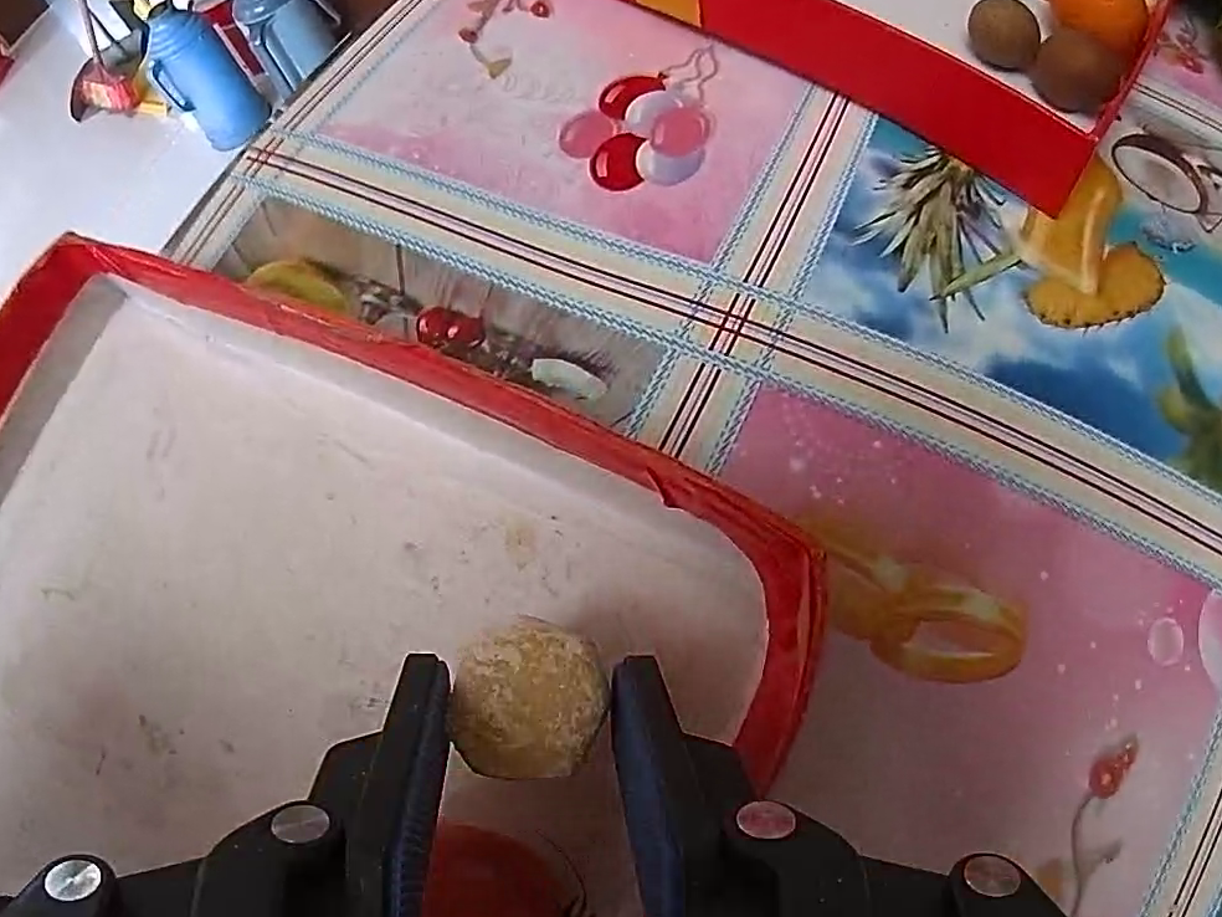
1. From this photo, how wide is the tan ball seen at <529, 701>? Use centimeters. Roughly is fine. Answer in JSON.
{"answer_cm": 2}
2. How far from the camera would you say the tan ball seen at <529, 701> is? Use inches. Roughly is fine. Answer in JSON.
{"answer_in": 4}
